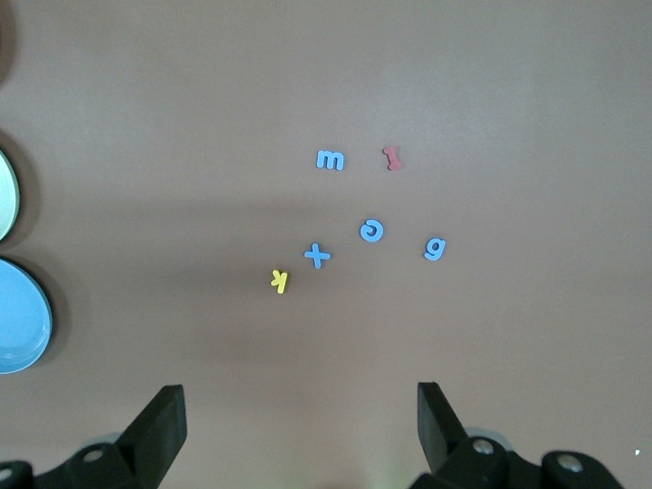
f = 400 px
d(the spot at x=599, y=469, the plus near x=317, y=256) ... 49.1 cm.
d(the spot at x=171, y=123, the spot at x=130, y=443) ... 52.4 cm.
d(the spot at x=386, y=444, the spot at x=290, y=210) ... 42.0 cm.
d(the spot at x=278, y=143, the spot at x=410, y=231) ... 22.7 cm.
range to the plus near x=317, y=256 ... 57.8 cm.
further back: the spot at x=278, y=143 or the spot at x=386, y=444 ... The spot at x=386, y=444.
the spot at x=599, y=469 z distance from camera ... 9.5 cm.
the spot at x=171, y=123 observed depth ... 55.4 cm.
